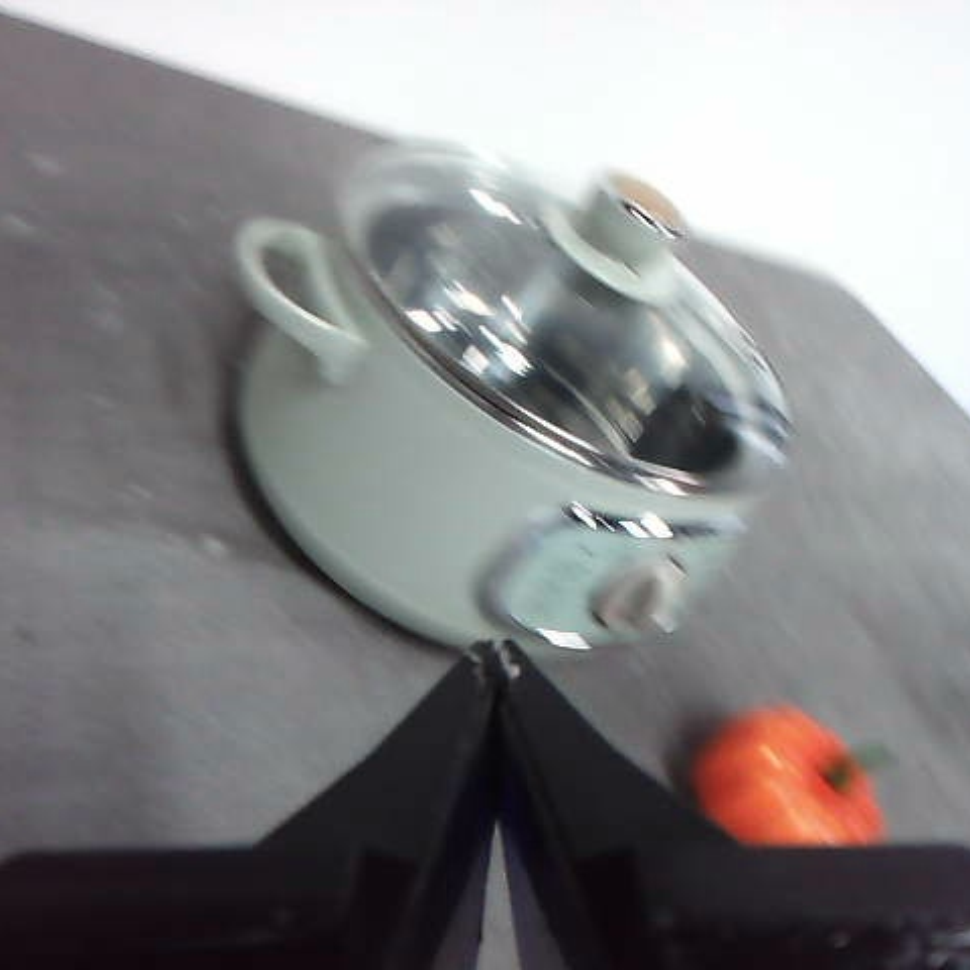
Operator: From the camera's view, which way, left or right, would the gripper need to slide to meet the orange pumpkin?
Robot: Right
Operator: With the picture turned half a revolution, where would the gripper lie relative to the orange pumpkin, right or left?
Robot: Right
